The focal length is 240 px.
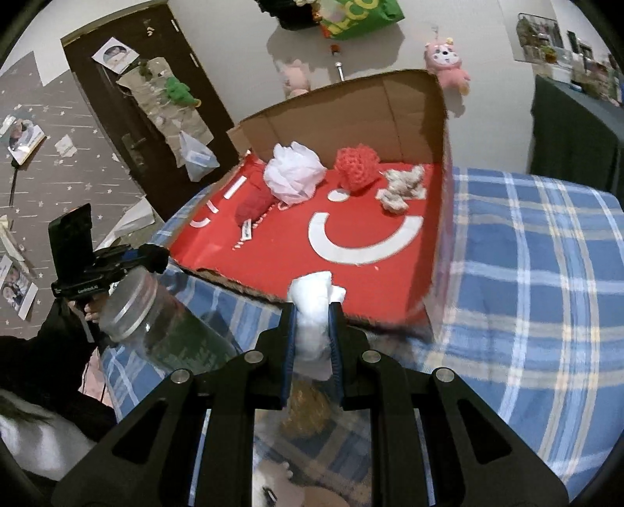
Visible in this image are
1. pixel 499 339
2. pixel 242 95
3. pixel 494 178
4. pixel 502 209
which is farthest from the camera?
pixel 242 95

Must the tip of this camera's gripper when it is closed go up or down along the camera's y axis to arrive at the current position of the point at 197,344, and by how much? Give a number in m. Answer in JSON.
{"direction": "down", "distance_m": 0.034}

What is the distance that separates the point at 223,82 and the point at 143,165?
772mm

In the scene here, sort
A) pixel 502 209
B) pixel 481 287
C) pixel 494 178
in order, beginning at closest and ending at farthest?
1. pixel 481 287
2. pixel 502 209
3. pixel 494 178

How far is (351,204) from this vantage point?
1.007 ft

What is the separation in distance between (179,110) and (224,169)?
537mm

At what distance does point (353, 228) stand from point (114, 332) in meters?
0.249

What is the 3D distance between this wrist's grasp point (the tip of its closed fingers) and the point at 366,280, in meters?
0.099

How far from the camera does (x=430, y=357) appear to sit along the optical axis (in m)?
0.142

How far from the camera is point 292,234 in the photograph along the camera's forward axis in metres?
0.307

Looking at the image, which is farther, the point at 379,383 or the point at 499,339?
the point at 499,339

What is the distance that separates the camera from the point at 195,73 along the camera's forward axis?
1.179 m

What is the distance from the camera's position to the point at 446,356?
137 millimetres

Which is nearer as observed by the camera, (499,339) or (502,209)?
(499,339)

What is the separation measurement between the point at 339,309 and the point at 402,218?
17.6 centimetres

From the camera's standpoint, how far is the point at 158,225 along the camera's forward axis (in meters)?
1.155

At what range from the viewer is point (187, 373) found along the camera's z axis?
6.5 cm

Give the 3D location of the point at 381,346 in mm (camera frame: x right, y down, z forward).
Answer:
(53, 72, 162)

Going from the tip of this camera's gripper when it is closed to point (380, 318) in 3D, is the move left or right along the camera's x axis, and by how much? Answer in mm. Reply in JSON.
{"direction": "right", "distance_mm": 55}

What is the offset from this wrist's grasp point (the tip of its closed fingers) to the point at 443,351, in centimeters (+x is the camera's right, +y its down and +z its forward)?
(9.4, 3.7, 1.1)

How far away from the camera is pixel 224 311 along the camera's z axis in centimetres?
25.1

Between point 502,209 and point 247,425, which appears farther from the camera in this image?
point 502,209

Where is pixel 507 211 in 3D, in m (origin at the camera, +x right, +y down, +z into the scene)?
(0.213, -0.040, 0.193)

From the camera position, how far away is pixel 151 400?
50 mm

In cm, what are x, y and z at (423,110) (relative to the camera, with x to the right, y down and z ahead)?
(14.6, -17.8, 24.7)

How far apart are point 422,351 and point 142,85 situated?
1.671 m

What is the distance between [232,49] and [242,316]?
1.566 metres
